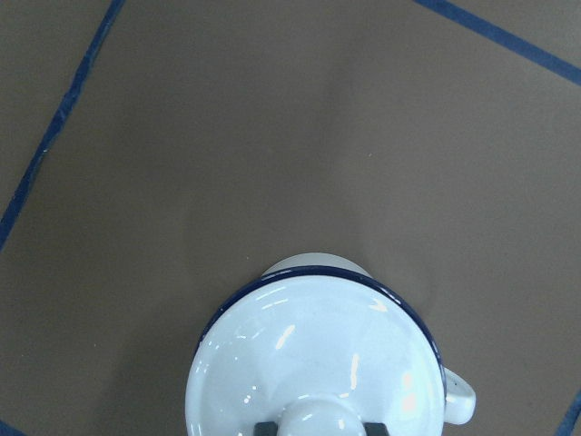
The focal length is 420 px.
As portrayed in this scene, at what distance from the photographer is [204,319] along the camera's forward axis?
281 millimetres

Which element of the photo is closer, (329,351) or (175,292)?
(329,351)

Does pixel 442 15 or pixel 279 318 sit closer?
pixel 279 318

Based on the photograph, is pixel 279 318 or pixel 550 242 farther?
pixel 550 242

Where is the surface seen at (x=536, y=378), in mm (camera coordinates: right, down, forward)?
(159, 102, 271)

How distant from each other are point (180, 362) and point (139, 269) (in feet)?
0.224

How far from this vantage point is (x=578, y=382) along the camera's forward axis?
0.270m

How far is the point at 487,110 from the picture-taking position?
0.889 ft

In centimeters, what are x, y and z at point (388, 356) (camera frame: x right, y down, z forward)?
(3.9, 5.4, 16.7)

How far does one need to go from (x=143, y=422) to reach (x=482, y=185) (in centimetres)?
27.3

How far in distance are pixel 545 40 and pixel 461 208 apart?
12.0 cm

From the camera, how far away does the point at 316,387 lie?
0.162 metres

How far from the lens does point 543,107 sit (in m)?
0.269

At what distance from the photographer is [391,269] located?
0.275m

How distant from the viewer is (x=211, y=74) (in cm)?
28.0

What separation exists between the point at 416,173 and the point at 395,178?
14 millimetres

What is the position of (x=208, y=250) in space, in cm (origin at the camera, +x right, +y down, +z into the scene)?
(-5.5, 2.0, 28.1)

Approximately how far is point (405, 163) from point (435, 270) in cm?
7.2

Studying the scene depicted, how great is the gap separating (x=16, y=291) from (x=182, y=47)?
200mm

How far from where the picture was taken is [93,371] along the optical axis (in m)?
0.286

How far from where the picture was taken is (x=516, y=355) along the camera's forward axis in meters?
0.272
